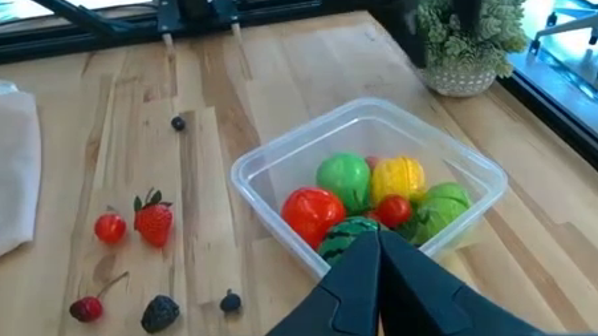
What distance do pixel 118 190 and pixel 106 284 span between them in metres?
0.114

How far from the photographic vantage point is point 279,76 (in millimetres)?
598

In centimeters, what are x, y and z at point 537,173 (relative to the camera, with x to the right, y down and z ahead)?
(24.2, 0.5, 41.6)

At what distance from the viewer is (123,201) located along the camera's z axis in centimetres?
43.8

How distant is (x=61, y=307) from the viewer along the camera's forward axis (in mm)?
353

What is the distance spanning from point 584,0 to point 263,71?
135.05 inches

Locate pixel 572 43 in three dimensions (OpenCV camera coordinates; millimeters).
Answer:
(1731, -792, 2591)

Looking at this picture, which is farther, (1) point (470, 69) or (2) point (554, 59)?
(2) point (554, 59)

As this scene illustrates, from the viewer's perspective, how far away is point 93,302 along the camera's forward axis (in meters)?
0.337

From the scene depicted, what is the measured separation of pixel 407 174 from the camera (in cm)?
36.1

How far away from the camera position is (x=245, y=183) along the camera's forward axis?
0.339 metres

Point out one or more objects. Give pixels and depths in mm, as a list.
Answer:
- strawberry [154, 222]: 383 mm
- cherry tomato [109, 227]: 388 mm

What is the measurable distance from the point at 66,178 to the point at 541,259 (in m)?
0.466

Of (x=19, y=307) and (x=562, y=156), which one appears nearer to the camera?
(x=19, y=307)

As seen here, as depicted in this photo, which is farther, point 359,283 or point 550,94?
point 550,94

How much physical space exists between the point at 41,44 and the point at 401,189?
0.624 metres

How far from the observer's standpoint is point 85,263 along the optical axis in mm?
383

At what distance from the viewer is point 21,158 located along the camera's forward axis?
0.488 meters
